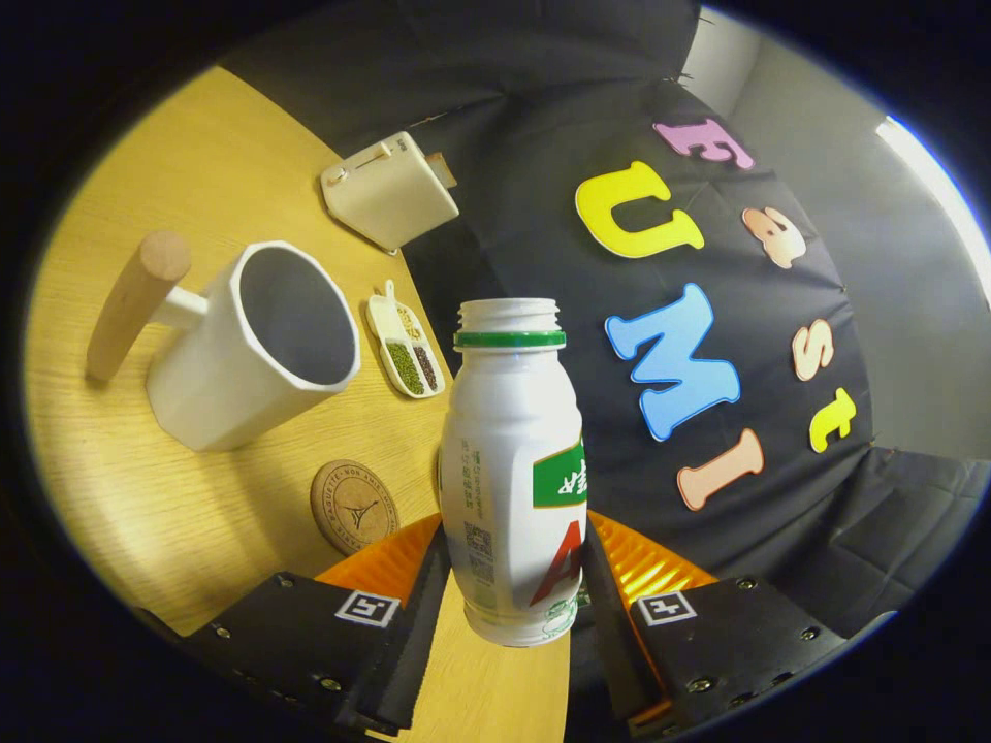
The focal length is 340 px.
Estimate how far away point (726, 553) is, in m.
0.755
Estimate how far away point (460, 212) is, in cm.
74.0
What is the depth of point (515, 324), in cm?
9.9
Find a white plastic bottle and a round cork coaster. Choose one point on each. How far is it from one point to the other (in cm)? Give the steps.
White plastic bottle: at (510, 447), depth: about 9.6 cm
Round cork coaster: at (354, 512), depth: about 19.3 cm
Gap in the image plane: about 13.3 cm
Depth gap = 19.3 - 9.6 = 9.7 cm
Total distance = sqrt(gap in the image plane^2 + depth gap^2) = sqrt(13.3^2 + 9.7^2) = 16.5 cm
